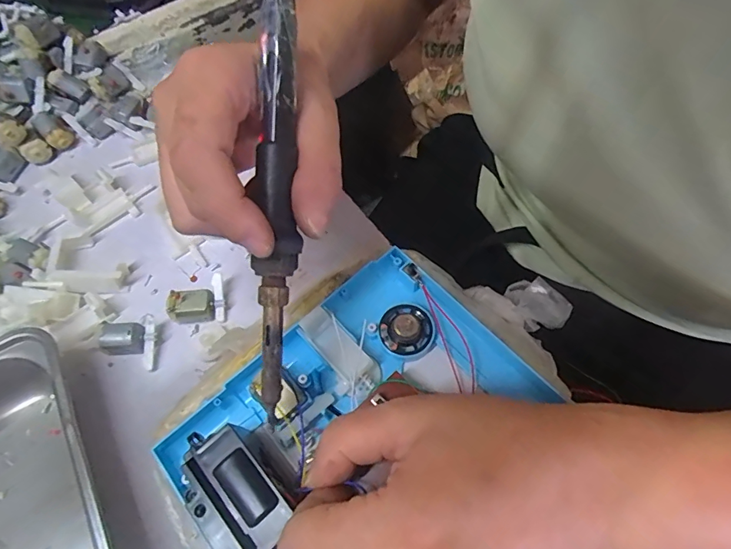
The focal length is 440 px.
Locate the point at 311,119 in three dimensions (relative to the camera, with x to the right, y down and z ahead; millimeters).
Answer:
(-23, -67, 189)

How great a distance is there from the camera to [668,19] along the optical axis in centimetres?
16.7

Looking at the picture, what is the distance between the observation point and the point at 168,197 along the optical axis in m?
0.196

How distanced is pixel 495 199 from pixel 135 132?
29.7 cm

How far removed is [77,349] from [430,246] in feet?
0.905

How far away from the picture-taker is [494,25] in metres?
0.220

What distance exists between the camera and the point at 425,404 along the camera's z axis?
17.3 centimetres

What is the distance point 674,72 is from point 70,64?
0.427 m

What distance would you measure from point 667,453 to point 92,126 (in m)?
0.419

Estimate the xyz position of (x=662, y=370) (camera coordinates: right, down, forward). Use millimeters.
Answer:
(236, 76, 349)

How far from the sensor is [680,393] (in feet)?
1.131

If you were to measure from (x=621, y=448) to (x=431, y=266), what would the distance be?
0.134 metres

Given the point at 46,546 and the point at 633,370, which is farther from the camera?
the point at 633,370

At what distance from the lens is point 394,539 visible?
0.132m

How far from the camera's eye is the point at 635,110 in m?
0.188

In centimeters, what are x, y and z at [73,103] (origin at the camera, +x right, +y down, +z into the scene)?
(-23.8, -13.9, 35.8)

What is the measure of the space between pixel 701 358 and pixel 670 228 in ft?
0.642

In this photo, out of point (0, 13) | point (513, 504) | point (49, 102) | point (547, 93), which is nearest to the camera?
point (513, 504)

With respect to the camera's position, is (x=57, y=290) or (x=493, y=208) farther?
(x=493, y=208)

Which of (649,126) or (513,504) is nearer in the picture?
(513,504)

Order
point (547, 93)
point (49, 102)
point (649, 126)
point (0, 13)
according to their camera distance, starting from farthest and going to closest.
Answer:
point (0, 13)
point (49, 102)
point (547, 93)
point (649, 126)

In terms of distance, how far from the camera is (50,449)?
248mm

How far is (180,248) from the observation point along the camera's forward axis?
306 millimetres
